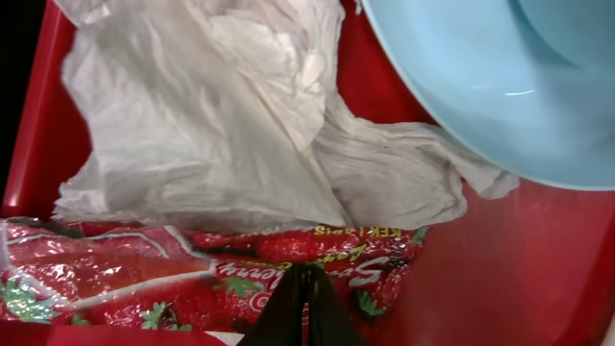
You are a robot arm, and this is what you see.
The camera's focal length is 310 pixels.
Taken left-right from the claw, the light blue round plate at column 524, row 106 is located 77 millimetres right.
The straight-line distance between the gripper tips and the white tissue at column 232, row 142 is 48 millimetres.
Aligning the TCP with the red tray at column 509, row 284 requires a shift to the right.
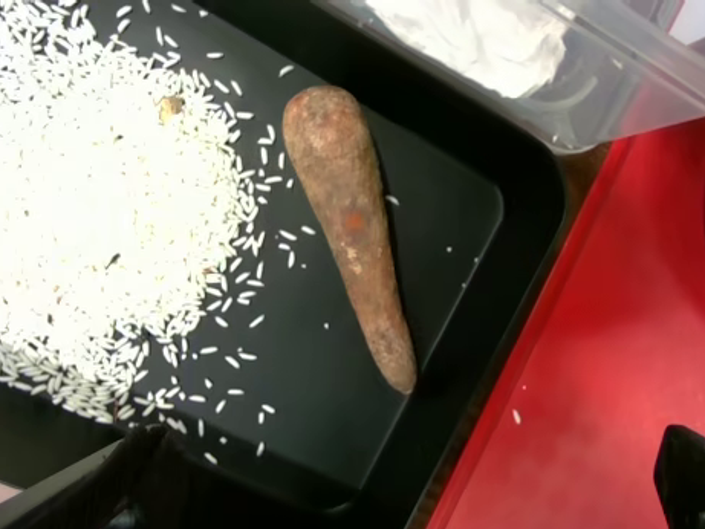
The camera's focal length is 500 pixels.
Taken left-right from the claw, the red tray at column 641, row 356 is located 109 millimetres right.
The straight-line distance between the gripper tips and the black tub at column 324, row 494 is 140 millimetres.
